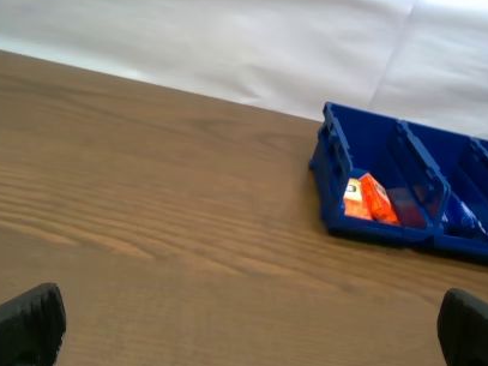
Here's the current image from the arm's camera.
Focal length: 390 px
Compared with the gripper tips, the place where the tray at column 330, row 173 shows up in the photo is higher.
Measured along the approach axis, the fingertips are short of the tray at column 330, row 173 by 29.8 cm.
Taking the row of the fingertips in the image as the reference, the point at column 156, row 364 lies below it.
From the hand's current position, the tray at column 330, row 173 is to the right.
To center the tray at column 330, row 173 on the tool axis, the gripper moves 7.2 cm to the right and 11.4 cm down.
